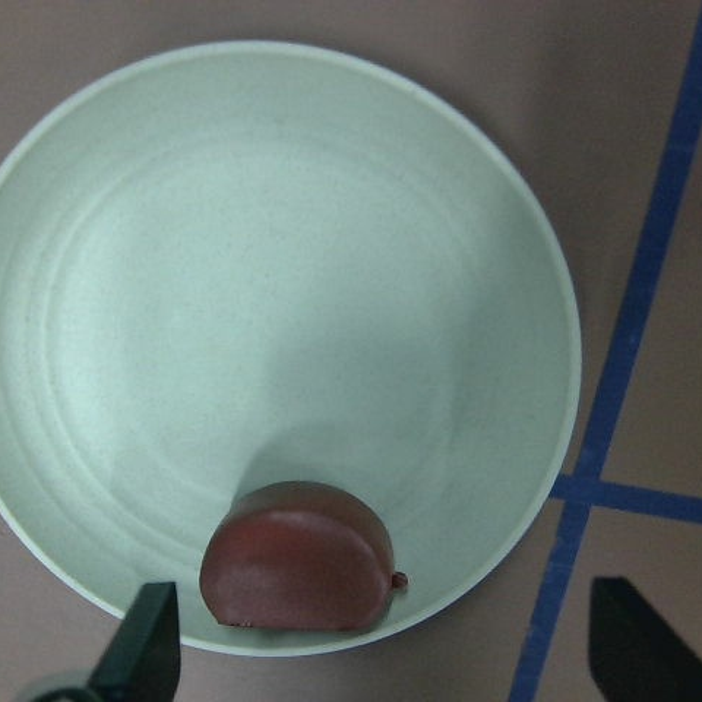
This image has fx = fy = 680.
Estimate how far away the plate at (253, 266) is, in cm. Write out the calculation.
Real size ≈ 19.8 cm
Opposite edges: (263, 43), (263, 654)
Size in pixels = 654 − 43 = 611 px
Distance from the camera = focal length × real size ÷ size in pixels = 680 × 19.8 ÷ 611 = 22.0 cm
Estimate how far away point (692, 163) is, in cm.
21.8
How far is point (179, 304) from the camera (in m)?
0.23
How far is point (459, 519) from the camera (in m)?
0.24
